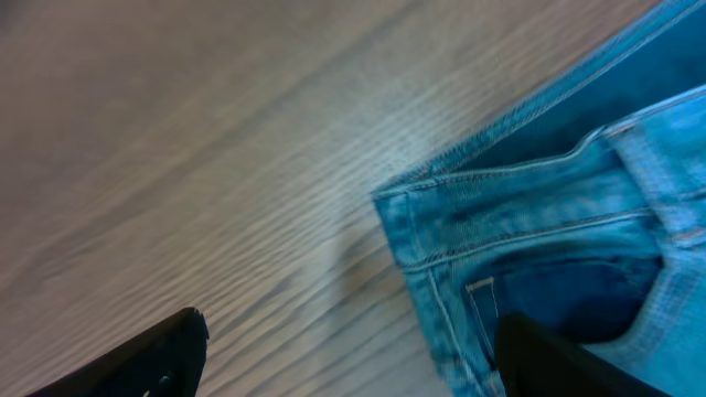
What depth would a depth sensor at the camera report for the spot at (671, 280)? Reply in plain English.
Depth: 136 millimetres.
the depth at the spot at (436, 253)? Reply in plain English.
157 millimetres or so.
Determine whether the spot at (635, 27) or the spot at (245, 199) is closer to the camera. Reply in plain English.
Looks like the spot at (635, 27).
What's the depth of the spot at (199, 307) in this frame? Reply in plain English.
I'd say 206 millimetres.
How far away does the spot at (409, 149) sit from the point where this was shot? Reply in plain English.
About 174 millimetres from the camera.
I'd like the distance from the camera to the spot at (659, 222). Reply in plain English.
135 millimetres, roughly.
